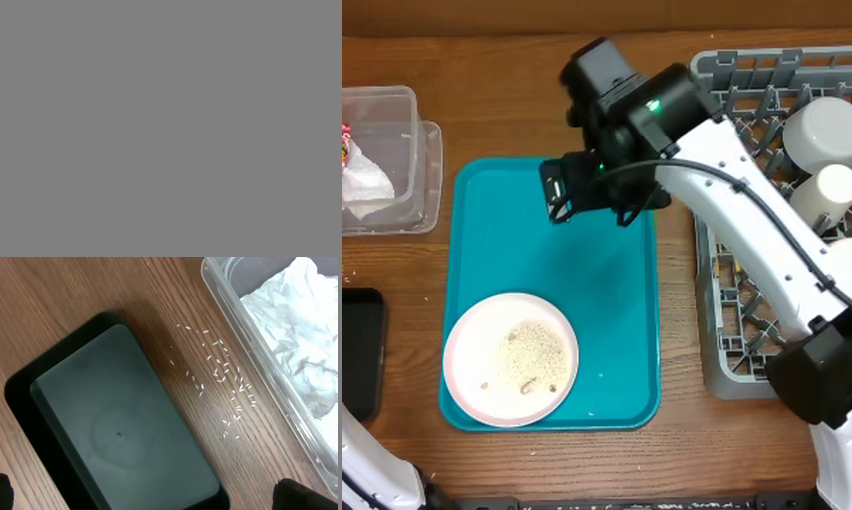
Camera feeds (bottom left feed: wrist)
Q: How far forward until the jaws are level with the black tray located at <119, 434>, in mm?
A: 230
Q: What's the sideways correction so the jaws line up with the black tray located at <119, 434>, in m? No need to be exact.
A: left: 0.03
